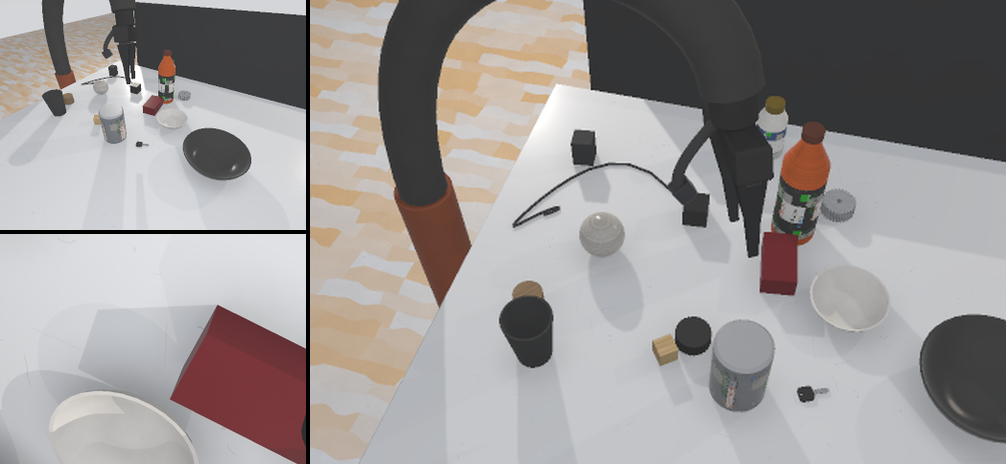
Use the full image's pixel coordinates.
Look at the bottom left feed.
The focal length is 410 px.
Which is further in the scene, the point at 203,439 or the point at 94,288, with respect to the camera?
the point at 203,439

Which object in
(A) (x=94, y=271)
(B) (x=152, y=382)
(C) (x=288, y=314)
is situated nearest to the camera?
(C) (x=288, y=314)

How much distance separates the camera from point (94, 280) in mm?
245

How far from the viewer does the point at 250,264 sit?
0.213 meters

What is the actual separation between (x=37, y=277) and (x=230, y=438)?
0.542 ft

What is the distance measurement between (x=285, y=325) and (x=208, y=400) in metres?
0.059

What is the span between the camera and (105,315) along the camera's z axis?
0.840 feet

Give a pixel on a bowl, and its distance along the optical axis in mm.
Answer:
(119,434), 303 mm

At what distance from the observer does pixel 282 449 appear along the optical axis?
0.748 ft

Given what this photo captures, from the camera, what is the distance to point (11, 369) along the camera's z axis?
0.307 m

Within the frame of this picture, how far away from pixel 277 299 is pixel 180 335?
0.199 ft

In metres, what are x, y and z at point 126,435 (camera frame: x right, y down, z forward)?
(-0.020, 0.064, 0.302)

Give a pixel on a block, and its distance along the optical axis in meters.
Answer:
[261, 384], 0.210 meters

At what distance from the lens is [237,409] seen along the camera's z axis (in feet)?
0.731

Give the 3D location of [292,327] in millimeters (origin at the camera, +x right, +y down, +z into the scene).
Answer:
(76, -12, 225)

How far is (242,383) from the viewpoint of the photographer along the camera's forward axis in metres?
0.213

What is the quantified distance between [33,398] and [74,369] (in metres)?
0.052

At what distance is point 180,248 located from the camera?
0.720 ft

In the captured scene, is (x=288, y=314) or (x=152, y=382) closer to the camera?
(x=288, y=314)
